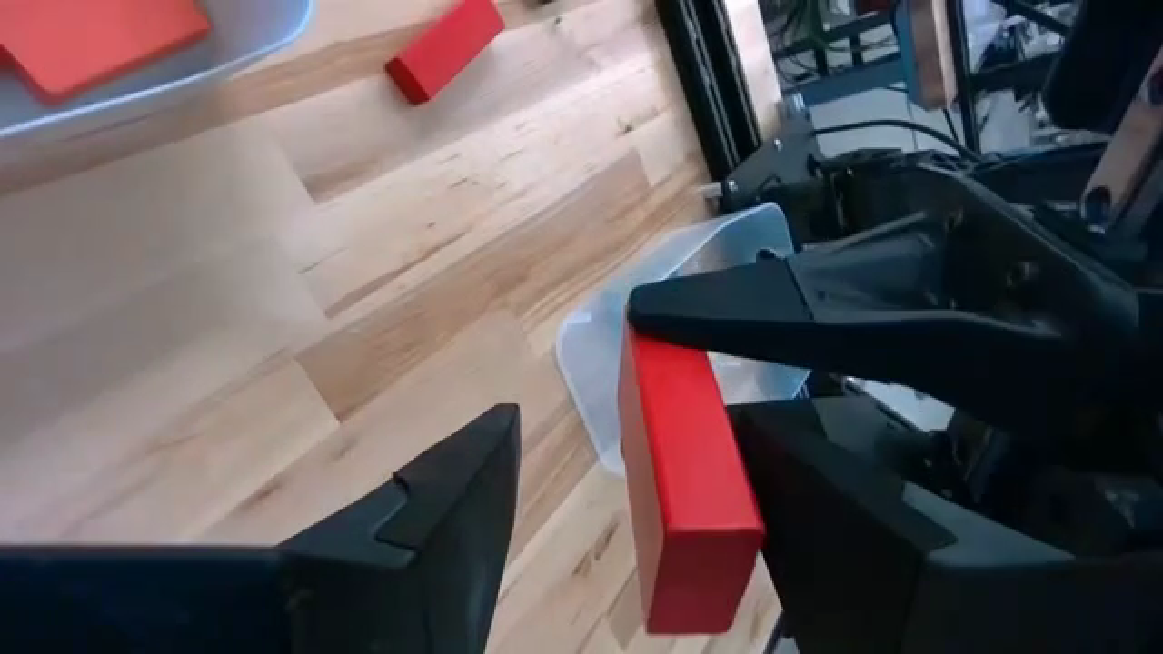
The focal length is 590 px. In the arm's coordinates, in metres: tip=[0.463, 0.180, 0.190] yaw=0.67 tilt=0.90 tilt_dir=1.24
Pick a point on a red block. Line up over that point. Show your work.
Red block: pixel (682, 462)
Going straight down, the gripper lands at: (639, 434)
Error right in the picture ≈ -0.003 m
Error up in the picture ≈ -0.004 m
Picture right, in the arm's axes = (cos(yaw), sin(yaw)) = (cos(0.67), sin(0.67)) = (0.784, 0.621)
Picture up, in the arm's axes = (-sin(yaw), cos(yaw)) = (-0.621, 0.784)
Move = error right × picture right + error up × picture up = -0.003 × (0.784, 0.621) + (-0.004) × (-0.621, 0.784) = (0.000, -0.005) m
New position = tip + move = (0.463, 0.180) + (0.000, -0.005) = (0.463, 0.175) m
Length of the move = √(0.000² + (-0.005)²) = 0.005 m
Lined up already (within 0.02 m)? 0.005 < 0.02, so yes
